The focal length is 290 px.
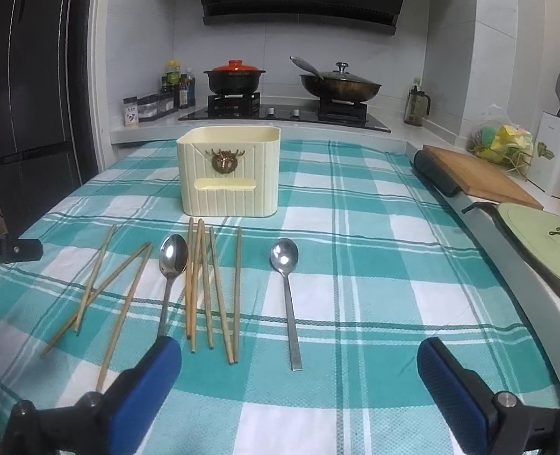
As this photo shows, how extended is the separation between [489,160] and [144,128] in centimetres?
112.9

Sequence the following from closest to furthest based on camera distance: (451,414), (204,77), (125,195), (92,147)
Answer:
1. (451,414)
2. (125,195)
3. (92,147)
4. (204,77)

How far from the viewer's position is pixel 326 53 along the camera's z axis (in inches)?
46.01

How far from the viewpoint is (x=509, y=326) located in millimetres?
251

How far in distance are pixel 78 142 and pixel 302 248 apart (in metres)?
0.95

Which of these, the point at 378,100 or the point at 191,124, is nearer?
the point at 191,124

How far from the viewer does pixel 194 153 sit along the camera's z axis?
1.315 ft

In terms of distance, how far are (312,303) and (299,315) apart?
0.076 feet

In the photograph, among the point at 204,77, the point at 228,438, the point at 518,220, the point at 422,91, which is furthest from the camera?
the point at 204,77

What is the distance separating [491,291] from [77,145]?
1224 millimetres

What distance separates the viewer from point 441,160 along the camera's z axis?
565 mm

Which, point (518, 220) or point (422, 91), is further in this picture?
point (422, 91)

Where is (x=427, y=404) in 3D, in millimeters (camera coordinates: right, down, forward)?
(124, 149, 186)

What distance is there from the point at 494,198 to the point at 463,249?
14.1 centimetres

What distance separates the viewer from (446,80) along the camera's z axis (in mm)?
902

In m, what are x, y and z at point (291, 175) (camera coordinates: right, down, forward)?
(0.025, -0.114, 0.619)

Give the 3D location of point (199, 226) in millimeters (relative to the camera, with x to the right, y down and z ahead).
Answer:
(-117, -2, 410)

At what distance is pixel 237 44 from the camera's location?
1178mm

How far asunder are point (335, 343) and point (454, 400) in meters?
0.19

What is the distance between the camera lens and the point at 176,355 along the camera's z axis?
4.20 inches

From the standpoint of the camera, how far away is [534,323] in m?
0.23

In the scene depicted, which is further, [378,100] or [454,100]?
[378,100]

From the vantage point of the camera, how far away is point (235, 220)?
0.45 metres
